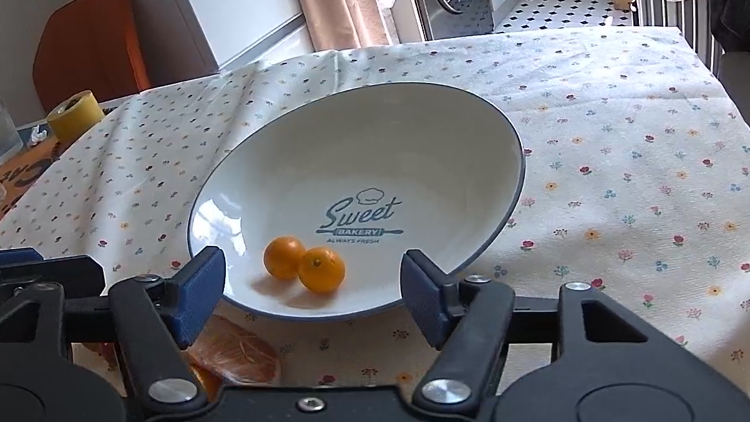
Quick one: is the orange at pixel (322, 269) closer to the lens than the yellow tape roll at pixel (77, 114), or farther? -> closer
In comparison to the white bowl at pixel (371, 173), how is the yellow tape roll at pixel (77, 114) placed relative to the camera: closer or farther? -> farther
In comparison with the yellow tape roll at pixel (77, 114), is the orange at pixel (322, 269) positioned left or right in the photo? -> right
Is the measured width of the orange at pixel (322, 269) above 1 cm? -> yes
